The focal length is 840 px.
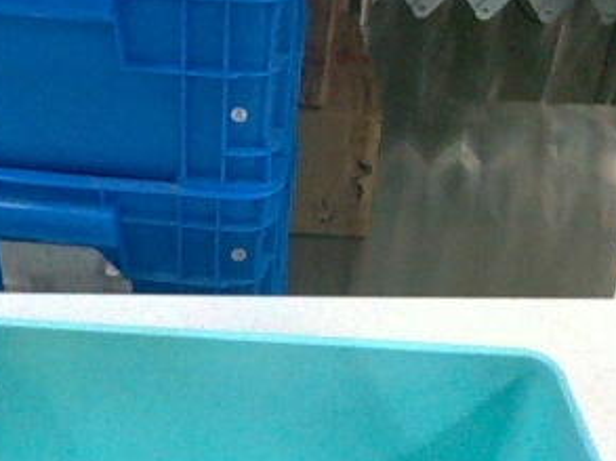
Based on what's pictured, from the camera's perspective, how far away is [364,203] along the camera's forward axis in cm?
104.6

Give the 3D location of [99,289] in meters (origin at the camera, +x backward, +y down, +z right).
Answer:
(-0.597, 0.043, -0.150)

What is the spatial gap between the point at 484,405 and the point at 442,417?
0.018 meters

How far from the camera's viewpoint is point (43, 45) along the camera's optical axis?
1.637 ft

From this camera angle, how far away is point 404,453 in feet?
1.203

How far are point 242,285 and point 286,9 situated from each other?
196 millimetres

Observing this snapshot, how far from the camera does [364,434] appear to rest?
362 millimetres

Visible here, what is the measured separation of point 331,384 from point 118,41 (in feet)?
0.849

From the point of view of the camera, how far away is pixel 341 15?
3.779 feet

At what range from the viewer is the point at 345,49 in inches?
43.27

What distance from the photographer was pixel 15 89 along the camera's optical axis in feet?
1.697

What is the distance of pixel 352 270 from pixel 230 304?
1.739 ft

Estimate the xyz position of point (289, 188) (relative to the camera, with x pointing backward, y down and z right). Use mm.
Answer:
(-630, -31, -15)

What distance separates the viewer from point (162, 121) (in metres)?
0.528

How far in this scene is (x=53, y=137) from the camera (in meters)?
0.537

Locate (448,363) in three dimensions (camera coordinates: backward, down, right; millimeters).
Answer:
(-343, 53, 56)

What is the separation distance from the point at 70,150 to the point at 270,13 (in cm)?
16.2
